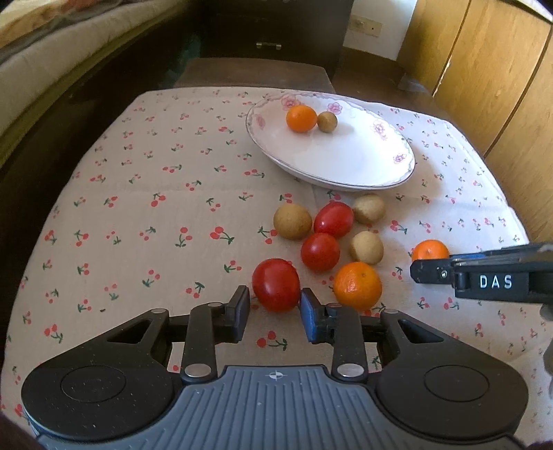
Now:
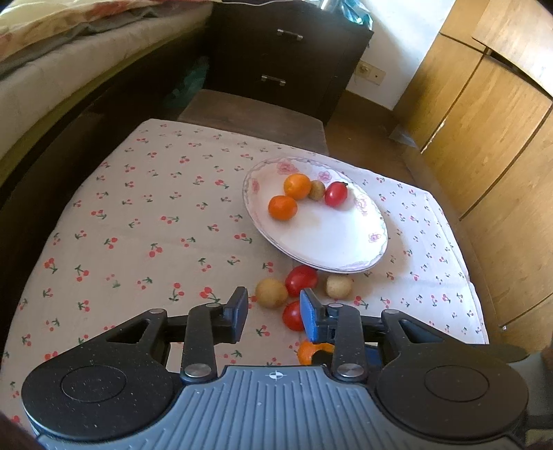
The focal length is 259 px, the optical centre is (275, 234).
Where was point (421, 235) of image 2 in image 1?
[449, 160]
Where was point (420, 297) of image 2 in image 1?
[461, 221]
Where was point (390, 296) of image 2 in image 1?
[429, 220]
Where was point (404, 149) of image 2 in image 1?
[415, 96]
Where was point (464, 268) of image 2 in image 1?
[500, 192]
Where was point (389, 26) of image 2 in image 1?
out of view
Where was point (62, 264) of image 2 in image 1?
[61, 233]
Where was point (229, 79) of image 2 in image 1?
[224, 53]
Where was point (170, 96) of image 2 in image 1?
[166, 76]
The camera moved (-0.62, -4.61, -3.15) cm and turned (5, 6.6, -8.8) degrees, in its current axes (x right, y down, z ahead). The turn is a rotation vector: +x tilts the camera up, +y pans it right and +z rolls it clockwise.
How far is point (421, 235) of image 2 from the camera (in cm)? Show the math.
Match in image 1: (449, 160)
Lens distortion: too large to triangulate
Estimated depth ≈ 38.8 cm
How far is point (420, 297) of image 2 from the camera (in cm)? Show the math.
Match in image 1: (461, 221)
Lens distortion: too large to triangulate
Estimated depth ≈ 30.2 cm
